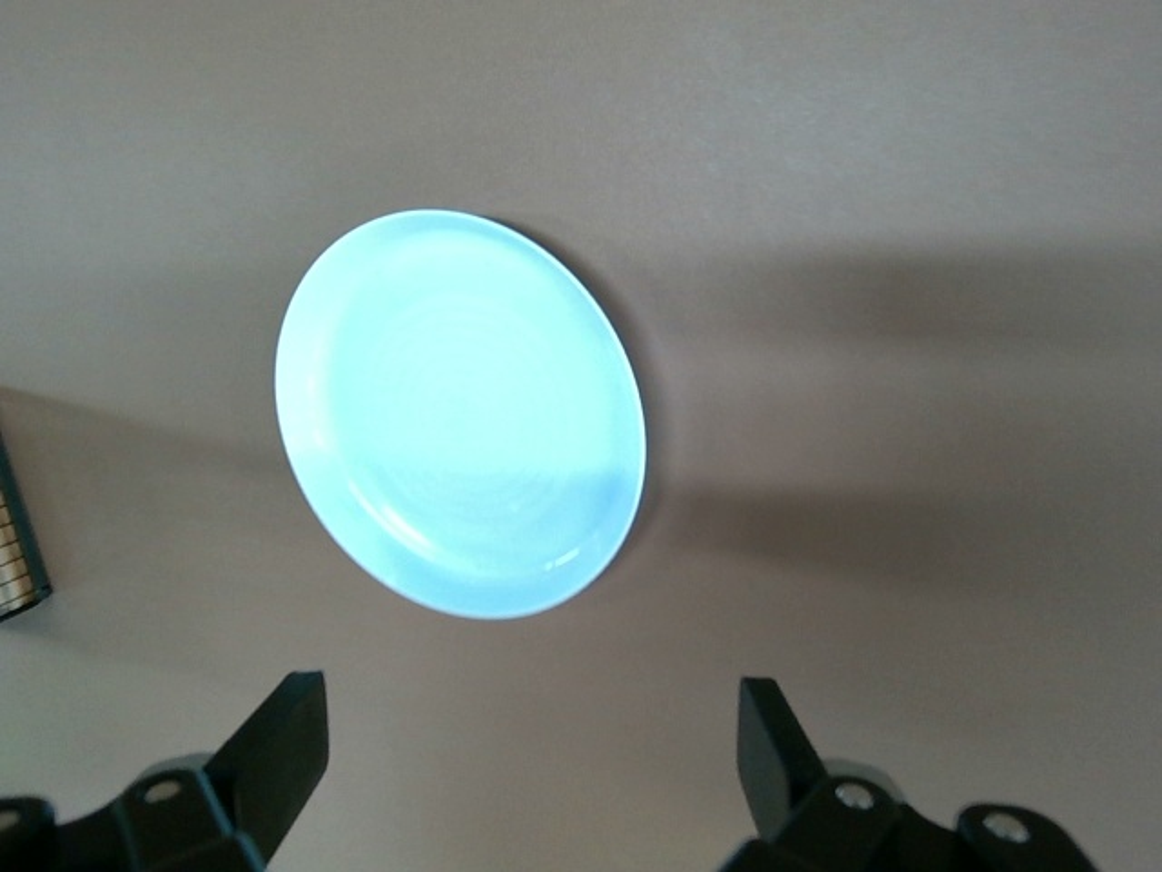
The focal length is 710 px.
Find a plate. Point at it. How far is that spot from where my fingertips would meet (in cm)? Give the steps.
Where the fingertips would meet: pixel (539, 694), depth ≈ 16.4 cm
Plate: pixel (462, 422), depth ≈ 32.3 cm
Ahead = object depth - fingertip depth = 32.3 - 16.4 = 15.9 cm
Right of the fingertips ≈ -4.6 cm
Down from the fingertips ≈ -6.7 cm
Total distance = √(ahead² + right² + down²) = √(15.9² + (-4.6)² + (-6.7)²) = 17.9 cm
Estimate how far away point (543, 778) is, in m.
0.374
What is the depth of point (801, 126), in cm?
24.1
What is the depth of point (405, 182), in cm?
30.2
